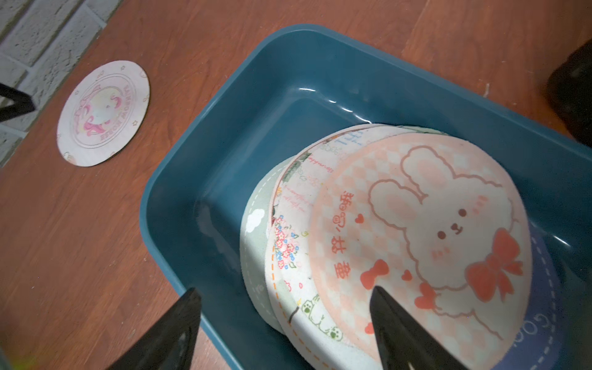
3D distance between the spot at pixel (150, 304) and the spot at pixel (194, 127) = 20 cm.
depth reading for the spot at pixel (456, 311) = 15 cm.
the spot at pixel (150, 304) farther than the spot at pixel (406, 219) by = 7 cm.
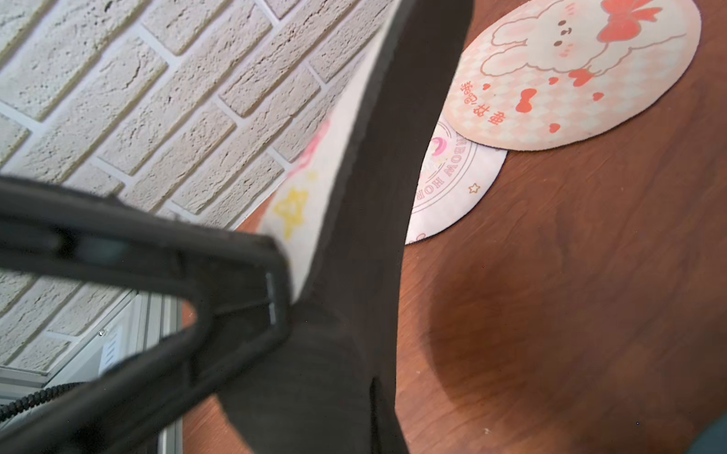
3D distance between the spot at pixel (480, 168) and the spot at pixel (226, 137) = 34 cm.
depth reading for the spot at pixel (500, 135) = 23 cm.
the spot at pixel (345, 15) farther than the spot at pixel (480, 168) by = 17 cm.
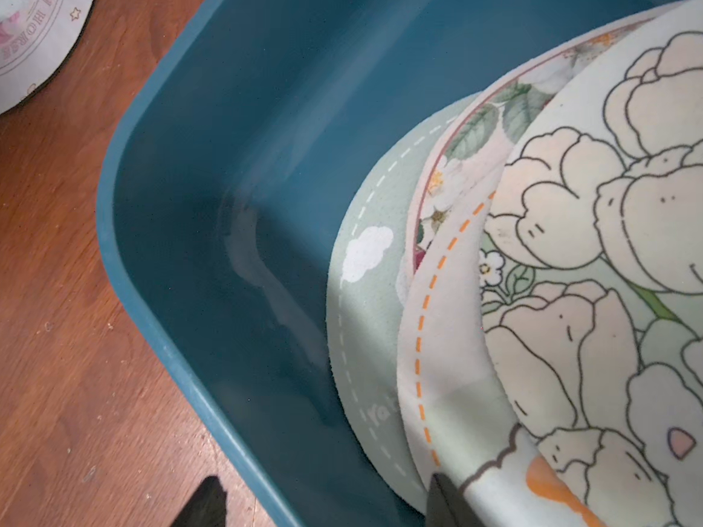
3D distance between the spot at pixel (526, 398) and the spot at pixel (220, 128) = 15 cm.
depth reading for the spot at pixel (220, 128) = 17 cm.
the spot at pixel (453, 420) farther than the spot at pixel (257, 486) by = 3 cm.
